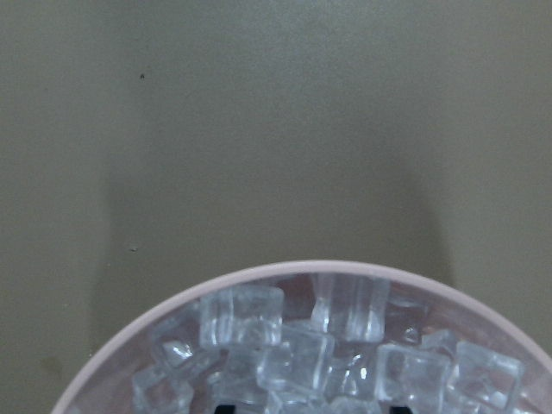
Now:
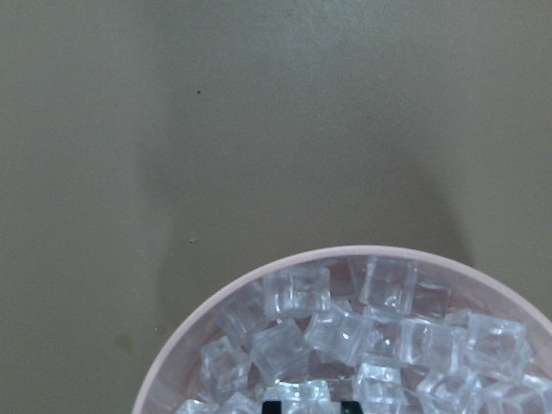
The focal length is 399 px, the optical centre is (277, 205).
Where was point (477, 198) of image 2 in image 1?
[459, 203]
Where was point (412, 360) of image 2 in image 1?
[386, 397]
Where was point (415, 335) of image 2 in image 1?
[390, 366]
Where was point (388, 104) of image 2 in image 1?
[361, 95]
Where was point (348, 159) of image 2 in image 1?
[316, 157]
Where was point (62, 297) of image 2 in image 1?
out of view
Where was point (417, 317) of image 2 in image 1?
[391, 343]
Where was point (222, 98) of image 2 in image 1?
[171, 83]
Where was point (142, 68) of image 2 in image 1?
[78, 46]
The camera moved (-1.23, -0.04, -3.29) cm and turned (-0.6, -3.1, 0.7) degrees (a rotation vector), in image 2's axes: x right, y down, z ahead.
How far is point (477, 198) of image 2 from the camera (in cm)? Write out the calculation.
Same point in image 1: (459, 203)
Lens distortion: small
Without the rotation = (459, 203) rotated by (0.6, 3.1, -0.7) degrees = (486, 196)
Disparity in x = 486 - 477 = 9 px, too small to triangulate
Depth ≈ 24.8 cm
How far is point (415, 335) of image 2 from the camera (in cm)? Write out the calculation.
Same point in image 1: (390, 366)
Lens distortion: small
Without the rotation = (390, 366) rotated by (0.6, 3.1, -0.7) degrees = (415, 362)
Disparity in y = 362 - 335 = 27 px
Pixels from centre = 362 - 205 = 157 px
Depth = (focal length * move down - pixels from centre * move ahead) / disparity = (399 * (-0.04) - 157 * (-3.29)) / 27 = (-15.96 - (-516.53)) / 27 = 500.57 / 27 = 18.5 cm
